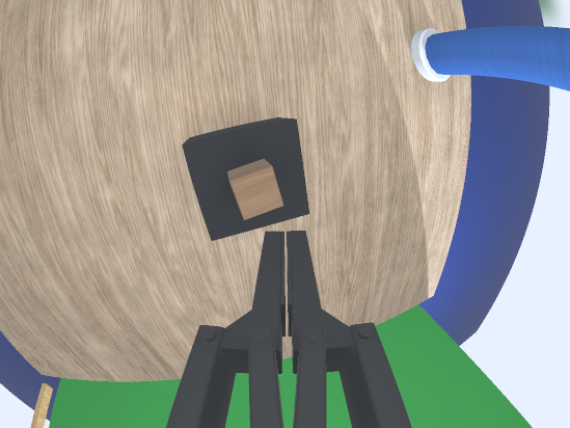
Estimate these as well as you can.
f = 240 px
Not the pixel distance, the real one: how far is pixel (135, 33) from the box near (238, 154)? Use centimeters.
19.4 cm
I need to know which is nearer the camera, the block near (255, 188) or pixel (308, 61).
the block near (255, 188)
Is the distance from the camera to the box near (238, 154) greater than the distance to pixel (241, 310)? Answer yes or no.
no
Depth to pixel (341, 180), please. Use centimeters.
32.0 cm
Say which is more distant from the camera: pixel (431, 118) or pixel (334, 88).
pixel (431, 118)
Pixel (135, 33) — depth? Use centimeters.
17.4 cm
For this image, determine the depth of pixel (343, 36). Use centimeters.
23.9 cm
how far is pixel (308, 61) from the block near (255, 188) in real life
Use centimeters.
18.0 cm
